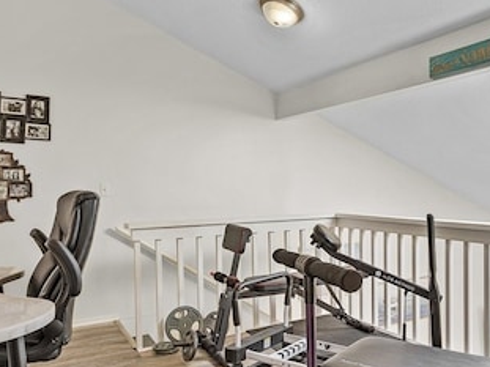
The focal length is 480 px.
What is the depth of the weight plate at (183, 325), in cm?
326.6
